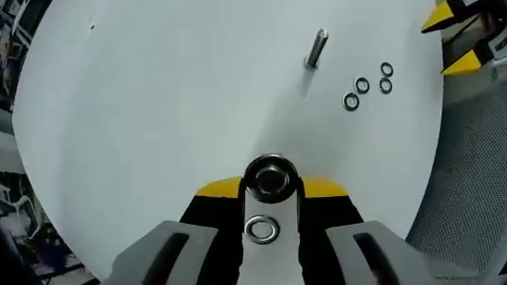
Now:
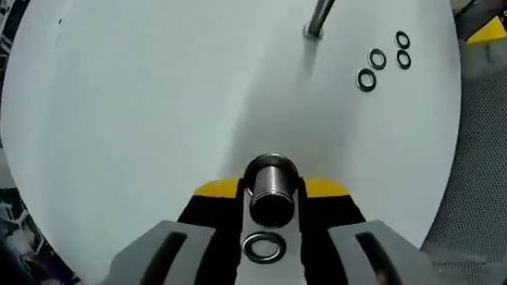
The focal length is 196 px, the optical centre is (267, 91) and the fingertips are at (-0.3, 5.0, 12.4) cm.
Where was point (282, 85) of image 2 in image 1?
[284, 103]
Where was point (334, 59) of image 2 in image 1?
[326, 85]
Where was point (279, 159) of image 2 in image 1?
[279, 159]
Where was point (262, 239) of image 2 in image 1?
[261, 221]
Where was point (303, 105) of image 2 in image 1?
[299, 119]
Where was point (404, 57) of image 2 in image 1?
[386, 84]
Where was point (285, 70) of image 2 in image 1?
[287, 92]
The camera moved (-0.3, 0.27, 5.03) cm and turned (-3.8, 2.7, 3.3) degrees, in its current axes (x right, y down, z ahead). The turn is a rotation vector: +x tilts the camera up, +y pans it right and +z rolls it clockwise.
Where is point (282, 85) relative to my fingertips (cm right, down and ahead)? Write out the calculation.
In image 1: (284, 103)
Lens distortion: small
With the camera's turn undone = (284, 103) rotated by (3.8, -2.7, -3.3) degrees = (275, 89)
Parallax in x = 275 - 282 = -7 px, too small to triangulate
Estimated depth ~ 14.8 cm
Right of the camera = (x - centre x) * depth / focal length = (282 - 267) * 14.8 / 196 = 1.1 cm
Down from the camera = (y - centre y) * depth / focal length = (85 - 91) * 14.8 / 196 = -0.5 cm
From the fingertips = (right, down, depth) - fingertips = (1.1, -0.5, 14.8) - (-0.3, 5.0, 12.4) = (1.4, -5.5, 2.4) cm
Is that point where the fingertips would close? no
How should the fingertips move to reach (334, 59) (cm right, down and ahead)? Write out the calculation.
In image 1: (326, 85)
Lens distortion: too large to triangulate
Estimated depth ~ 15.2 cm
Right of the camera ~ 5.5 cm
Down from the camera ~ -2.6 cm
From the fingertips = (right, down, depth) - fingertips = (5.5, -2.6, 15.2) - (-0.3, 5.0, 12.4) = (5.8, -7.6, 2.8) cm
Is that point where the fingertips would close? no
